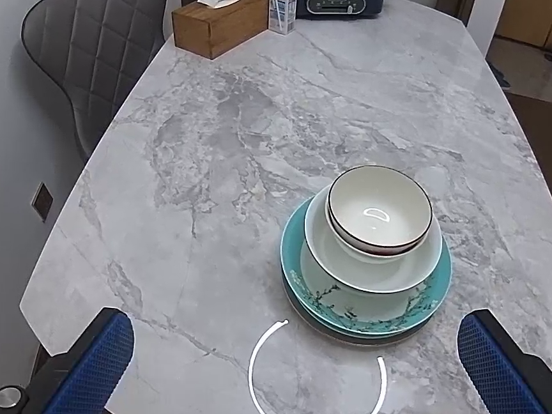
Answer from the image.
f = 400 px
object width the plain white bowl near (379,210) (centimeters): 11.8
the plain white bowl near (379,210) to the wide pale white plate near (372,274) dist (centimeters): 7.5
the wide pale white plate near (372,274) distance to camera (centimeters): 40.2
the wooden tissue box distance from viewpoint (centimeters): 75.2
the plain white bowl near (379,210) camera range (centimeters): 43.5
